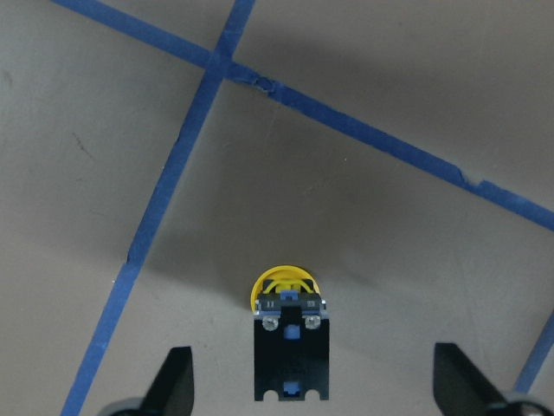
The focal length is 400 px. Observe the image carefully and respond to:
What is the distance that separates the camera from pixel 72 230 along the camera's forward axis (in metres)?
0.221

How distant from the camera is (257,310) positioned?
0.540ft

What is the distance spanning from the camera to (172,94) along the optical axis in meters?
0.215

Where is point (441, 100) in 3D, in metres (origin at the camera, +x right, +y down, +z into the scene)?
(0.088, -0.060, 0.219)

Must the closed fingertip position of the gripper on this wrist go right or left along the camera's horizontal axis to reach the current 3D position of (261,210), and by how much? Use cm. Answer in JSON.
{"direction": "left", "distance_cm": 2.2}

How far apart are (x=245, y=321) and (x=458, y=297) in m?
0.123

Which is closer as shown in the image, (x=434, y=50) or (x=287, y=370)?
(x=287, y=370)

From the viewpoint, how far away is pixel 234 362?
0.758 ft

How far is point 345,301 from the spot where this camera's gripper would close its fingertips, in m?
0.073

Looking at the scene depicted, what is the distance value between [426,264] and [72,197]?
0.657 ft

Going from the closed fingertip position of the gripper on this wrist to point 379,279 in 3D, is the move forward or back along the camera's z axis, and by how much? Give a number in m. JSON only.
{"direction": "forward", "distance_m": 0.068}

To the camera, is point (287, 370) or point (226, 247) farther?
point (226, 247)

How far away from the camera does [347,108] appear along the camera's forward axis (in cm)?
21.8

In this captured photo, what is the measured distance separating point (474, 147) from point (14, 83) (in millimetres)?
252

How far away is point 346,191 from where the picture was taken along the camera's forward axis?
0.730ft

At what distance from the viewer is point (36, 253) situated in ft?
0.729

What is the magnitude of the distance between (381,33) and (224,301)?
6.68 inches

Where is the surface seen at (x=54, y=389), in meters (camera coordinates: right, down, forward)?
(-0.129, 0.103, 0.230)

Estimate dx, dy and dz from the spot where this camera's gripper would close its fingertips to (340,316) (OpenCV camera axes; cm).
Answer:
(2.3, 0.4, 6.9)

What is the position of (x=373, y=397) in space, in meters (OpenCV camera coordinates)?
(0.055, 0.110, 0.235)

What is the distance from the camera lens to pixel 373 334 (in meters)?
0.231

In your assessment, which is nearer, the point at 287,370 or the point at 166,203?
the point at 287,370

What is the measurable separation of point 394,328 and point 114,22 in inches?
8.94

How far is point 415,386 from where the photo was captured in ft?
0.770

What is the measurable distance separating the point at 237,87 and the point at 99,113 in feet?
0.249
